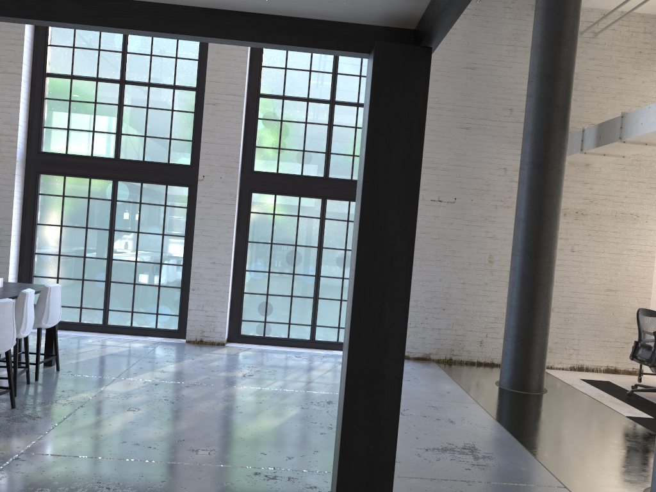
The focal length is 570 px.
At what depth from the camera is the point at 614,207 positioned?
820 cm

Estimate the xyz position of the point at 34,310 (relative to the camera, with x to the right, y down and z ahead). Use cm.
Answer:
(-288, 55, 558)

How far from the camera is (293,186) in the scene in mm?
8223

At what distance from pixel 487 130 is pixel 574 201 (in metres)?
1.62

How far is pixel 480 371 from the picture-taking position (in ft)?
25.4

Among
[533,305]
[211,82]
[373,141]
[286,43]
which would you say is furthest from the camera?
[211,82]

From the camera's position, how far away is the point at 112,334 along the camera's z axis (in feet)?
26.7

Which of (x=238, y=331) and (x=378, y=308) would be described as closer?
(x=378, y=308)

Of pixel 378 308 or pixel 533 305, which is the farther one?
pixel 533 305

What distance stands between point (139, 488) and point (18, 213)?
19.0 ft

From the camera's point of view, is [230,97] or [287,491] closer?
[287,491]

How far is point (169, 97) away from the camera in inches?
321

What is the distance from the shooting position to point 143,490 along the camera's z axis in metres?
3.51

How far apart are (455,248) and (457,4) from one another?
277 inches

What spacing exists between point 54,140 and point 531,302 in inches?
268

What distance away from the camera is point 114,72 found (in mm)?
8104

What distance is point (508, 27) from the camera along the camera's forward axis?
8.03 metres

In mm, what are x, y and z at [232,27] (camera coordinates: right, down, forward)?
(-274, -655, 1635)

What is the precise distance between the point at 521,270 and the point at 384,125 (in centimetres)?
573

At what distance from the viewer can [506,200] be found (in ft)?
26.7

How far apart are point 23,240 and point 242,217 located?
311 cm

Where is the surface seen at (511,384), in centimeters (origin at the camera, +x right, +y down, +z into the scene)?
(221, 156, 686)

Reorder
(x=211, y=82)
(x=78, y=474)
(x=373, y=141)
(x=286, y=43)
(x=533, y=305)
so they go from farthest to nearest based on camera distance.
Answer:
(x=211, y=82) > (x=533, y=305) > (x=78, y=474) > (x=286, y=43) > (x=373, y=141)
